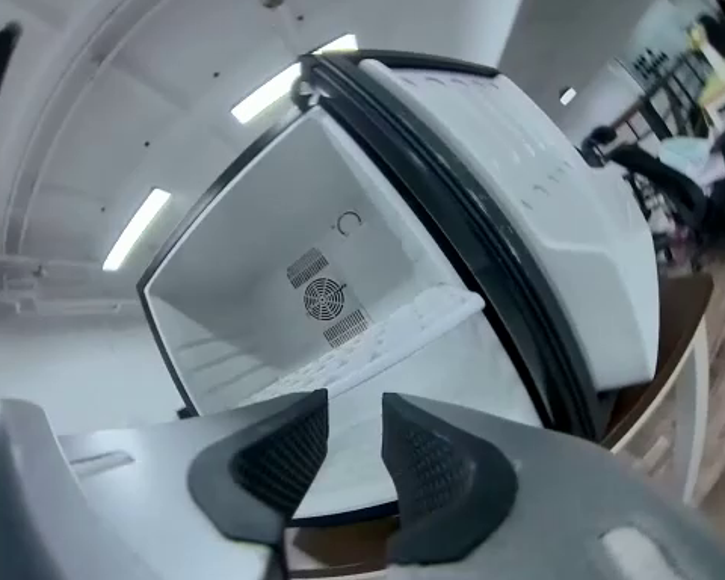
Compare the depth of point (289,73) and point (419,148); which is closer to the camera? point (419,148)
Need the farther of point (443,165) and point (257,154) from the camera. point (257,154)
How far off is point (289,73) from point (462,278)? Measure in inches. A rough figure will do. 85 inches
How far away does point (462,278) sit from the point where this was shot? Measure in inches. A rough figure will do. 7 inches
